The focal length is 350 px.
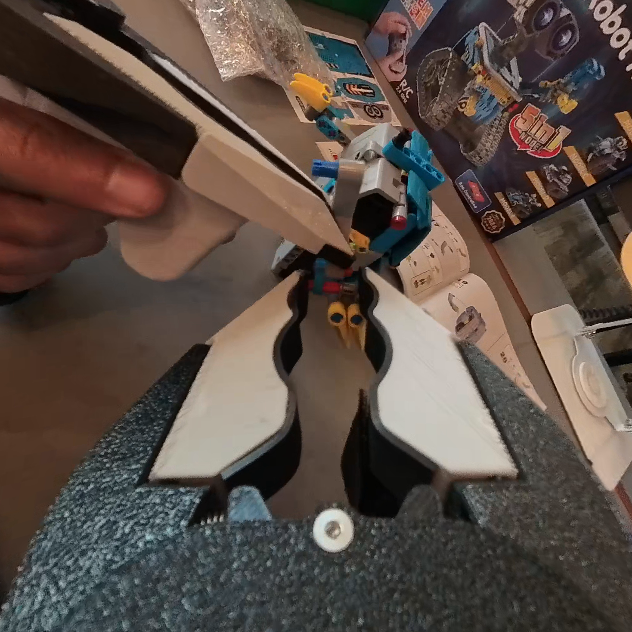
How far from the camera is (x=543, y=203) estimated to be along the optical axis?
0.382m

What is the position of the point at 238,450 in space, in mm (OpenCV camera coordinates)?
(-15, 26, 69)

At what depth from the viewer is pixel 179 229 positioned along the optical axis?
0.388 feet

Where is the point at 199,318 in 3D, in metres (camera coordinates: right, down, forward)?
(-0.072, 0.000, 0.222)

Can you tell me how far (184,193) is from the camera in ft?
0.367

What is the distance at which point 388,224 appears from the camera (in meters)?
0.195

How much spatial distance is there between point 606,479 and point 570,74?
45.0cm

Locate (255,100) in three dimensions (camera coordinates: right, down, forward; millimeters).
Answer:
(-53, -194, 309)

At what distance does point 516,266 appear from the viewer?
1.547 feet

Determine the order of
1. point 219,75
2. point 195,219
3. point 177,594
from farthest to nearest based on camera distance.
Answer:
point 219,75
point 195,219
point 177,594

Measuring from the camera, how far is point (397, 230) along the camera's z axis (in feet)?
0.596

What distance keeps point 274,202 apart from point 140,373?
0.450ft

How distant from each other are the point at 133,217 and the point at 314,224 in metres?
0.056

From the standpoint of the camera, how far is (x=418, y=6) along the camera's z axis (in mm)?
381

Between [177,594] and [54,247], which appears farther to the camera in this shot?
[54,247]

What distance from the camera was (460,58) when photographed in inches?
14.77

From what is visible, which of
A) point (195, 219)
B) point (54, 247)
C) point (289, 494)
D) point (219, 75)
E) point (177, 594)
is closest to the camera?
point (177, 594)

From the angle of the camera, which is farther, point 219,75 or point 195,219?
point 219,75

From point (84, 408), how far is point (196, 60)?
0.918 feet

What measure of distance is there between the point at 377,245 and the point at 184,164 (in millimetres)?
139

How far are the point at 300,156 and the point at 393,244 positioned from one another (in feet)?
0.513

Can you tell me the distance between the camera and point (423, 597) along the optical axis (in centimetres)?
4.5
